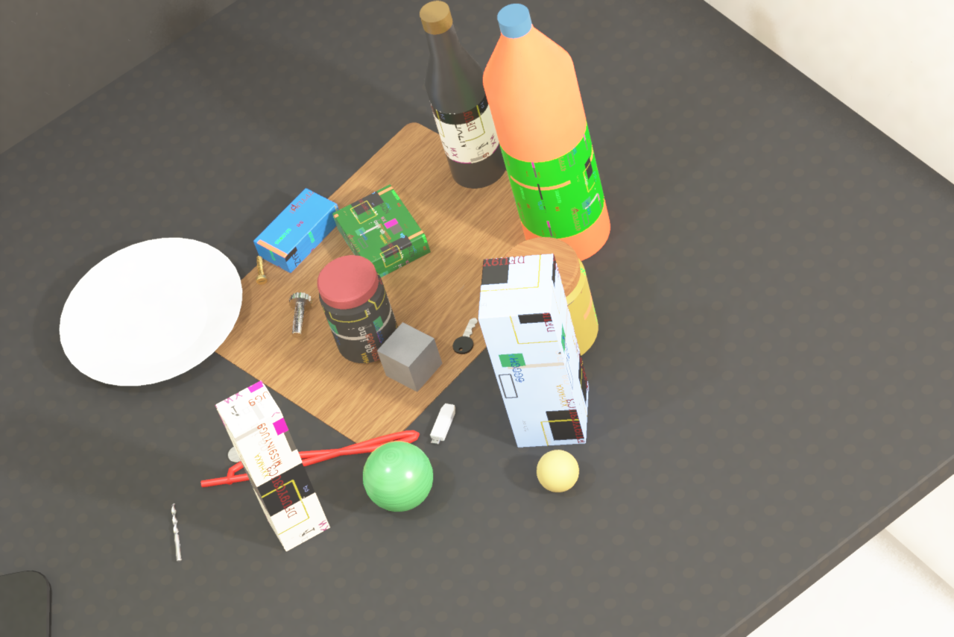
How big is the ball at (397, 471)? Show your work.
True size ≈ 6.5 cm
Opposite edges: (397, 441), (397, 511)
Size in the image = 511 − 441 = 70 px
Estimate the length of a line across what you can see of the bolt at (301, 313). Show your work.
True size ≈ 4.4 cm
Opposite edges: (301, 292), (301, 333)
Size in the image = 333 − 292 = 41 px
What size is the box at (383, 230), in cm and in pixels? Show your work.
True size ≈ 7.3 cm
Opposite edges: (350, 248), (412, 216)
Size in the image = √((412 − 350)² + (248 − 216)²) = 70 px
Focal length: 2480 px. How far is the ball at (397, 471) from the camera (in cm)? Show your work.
Depth = focal length × true size ÷ size in the image = 2480 × 6.5 ÷ 70 = 230.3 cm
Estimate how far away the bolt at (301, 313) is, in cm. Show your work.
Depth = focal length × true size ÷ size in the image = 2480 × 4.4 ÷ 41 = 266.1 cm
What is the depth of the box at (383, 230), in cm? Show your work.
Depth = focal length × true size ÷ size in the image = 2480 × 7.3 ÷ 70 = 258.6 cm
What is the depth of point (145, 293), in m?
2.607
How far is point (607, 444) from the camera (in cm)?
237.4
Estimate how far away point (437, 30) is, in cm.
245.6
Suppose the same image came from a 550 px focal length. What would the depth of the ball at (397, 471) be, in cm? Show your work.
Depth = focal length × true size ÷ size in the image = 550 × 6.5 ÷ 70 = 51.1 cm
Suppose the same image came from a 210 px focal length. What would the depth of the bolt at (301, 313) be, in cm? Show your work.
Depth = focal length × true size ÷ size in the image = 210 × 4.4 ÷ 41 = 22.5 cm
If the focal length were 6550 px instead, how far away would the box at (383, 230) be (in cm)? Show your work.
Depth = focal length × true size ÷ size in the image = 6550 × 7.3 ÷ 70 = 683.1 cm
